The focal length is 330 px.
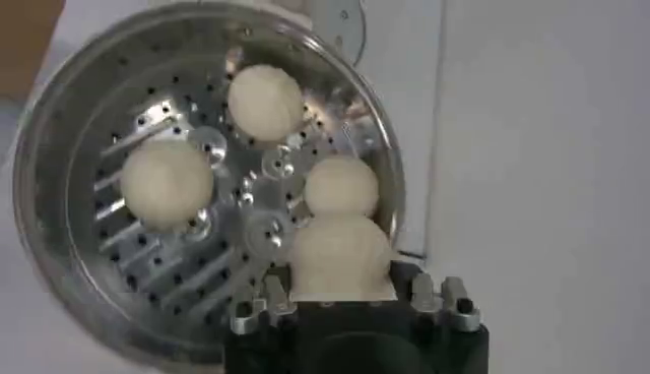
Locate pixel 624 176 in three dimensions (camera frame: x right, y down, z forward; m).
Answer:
(0.642, -0.033, 0.708)

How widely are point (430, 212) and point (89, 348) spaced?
519 millimetres

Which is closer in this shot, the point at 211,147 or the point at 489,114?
the point at 211,147

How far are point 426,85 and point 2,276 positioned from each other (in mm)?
683

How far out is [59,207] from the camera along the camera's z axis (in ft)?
0.861

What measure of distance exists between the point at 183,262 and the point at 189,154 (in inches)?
3.85

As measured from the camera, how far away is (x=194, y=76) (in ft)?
1.081

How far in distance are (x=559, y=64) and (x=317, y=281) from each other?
0.771 m

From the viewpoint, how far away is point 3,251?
14.64 inches

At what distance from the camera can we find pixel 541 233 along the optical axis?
60.0 cm

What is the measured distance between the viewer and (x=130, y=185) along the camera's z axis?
26.0 centimetres

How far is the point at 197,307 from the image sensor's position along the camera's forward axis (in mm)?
296

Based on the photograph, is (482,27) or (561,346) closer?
(561,346)

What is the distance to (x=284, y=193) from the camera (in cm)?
34.4

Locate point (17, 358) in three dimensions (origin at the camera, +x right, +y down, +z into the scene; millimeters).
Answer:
(-338, 181, 359)

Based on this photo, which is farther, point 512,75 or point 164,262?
point 512,75

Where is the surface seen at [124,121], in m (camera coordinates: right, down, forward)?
(-0.187, -0.064, 0.301)

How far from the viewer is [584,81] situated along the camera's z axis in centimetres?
71.1

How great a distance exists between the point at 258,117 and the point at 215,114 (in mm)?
55

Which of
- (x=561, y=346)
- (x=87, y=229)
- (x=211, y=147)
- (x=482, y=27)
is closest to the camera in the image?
(x=87, y=229)

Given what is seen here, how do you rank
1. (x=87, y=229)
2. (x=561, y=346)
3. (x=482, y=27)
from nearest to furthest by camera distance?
(x=87, y=229), (x=561, y=346), (x=482, y=27)

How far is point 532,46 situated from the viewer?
66.9 cm

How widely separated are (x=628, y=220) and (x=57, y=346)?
100.4 centimetres
